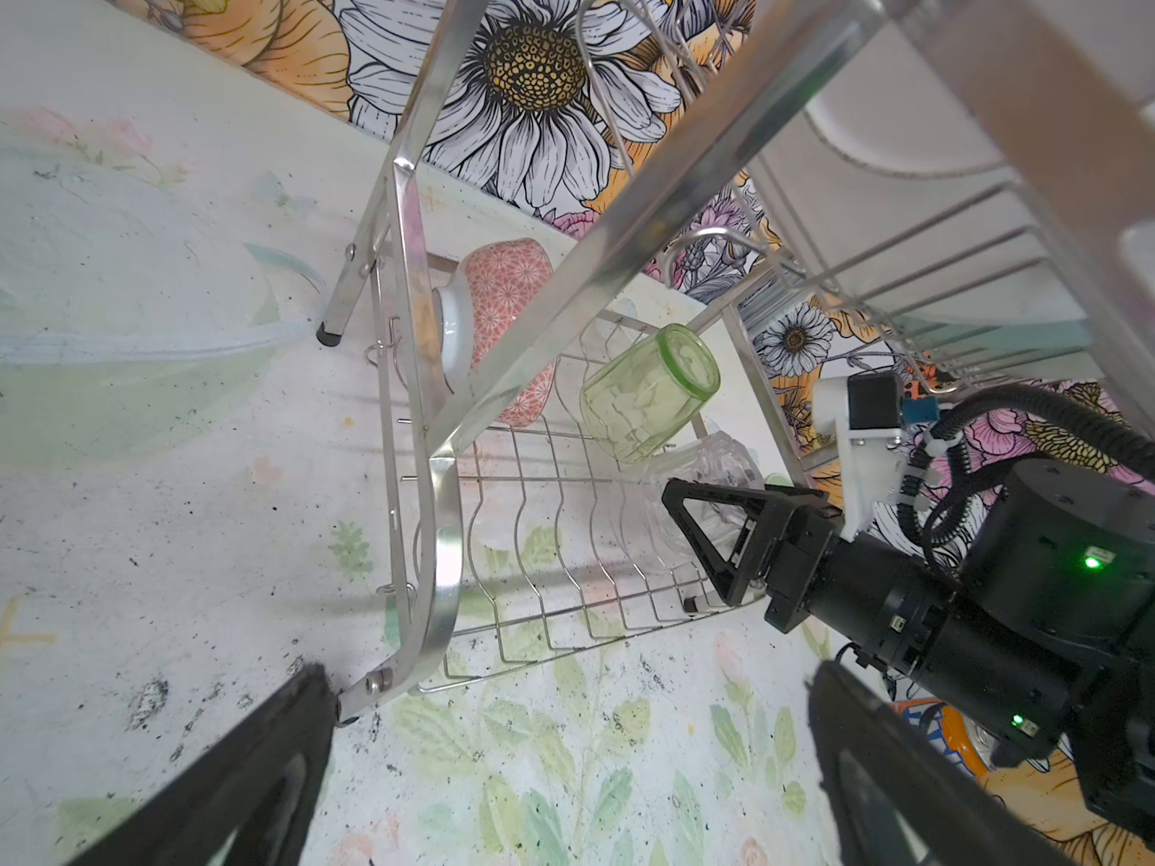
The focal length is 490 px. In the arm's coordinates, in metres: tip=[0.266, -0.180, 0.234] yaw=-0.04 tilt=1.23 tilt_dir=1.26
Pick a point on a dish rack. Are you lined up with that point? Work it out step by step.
Dish rack: at (502, 608)
Where the gripper would land if lowered straight down: (285, 782)
Gap right in the picture ≈ 0.107 m
Gap up in the picture ≈ 0.096 m
Picture right, in the arm's axes = (cos(yaw), sin(yaw)) = (cos(-0.04), sin(-0.04)) = (0.999, -0.040)
Picture up, in the arm's axes = (-sin(yaw), cos(yaw)) = (0.040, 0.999)
Move = gap right × picture right + gap up × picture up = 0.107 × (0.999, -0.040) + 0.096 × (0.040, 0.999) = (0.111, 0.092) m
Goal = tip + move = (0.266, -0.180) + (0.111, 0.092) = (0.377, -0.088) m
Distance to move = √(0.111² + 0.092²) = 0.144 m
Lined up (within 0.02 m)? 0.144 ≥ 0.02, so no
